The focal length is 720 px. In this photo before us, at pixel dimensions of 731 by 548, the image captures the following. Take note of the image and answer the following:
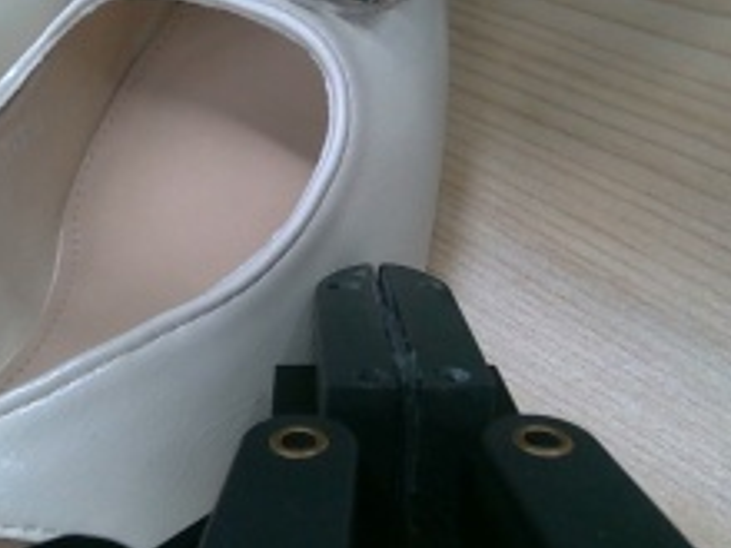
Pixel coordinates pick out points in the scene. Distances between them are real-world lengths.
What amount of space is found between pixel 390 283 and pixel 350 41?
37mm

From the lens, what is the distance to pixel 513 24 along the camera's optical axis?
0.482 ft

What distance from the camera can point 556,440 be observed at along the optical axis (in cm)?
7.3

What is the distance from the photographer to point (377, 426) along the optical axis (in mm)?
77

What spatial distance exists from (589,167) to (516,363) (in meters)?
0.04

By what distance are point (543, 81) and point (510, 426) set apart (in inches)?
3.43

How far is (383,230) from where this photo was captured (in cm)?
11.3

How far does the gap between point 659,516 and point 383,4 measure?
0.266 ft

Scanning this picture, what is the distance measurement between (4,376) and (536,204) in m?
0.11

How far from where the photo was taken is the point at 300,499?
0.205 feet

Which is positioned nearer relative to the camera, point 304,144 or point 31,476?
point 31,476

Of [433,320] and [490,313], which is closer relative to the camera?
[433,320]

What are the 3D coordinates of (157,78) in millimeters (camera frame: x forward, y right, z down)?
(160, -47, -44)

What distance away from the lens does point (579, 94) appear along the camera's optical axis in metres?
0.14

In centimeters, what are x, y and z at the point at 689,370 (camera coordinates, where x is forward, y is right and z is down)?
(11.9, 5.2, 1.6)

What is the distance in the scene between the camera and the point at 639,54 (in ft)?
0.46

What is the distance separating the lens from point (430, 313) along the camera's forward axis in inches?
3.60

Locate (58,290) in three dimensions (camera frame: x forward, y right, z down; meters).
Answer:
(0.147, -0.064, 0.003)

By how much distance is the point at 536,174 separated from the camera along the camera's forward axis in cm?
13.5

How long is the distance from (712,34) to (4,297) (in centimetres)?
14.1

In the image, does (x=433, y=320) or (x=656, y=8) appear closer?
(x=433, y=320)

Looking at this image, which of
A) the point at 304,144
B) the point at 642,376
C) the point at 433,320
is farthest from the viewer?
the point at 304,144

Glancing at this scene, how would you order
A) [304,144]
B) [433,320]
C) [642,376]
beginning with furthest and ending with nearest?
[304,144]
[642,376]
[433,320]
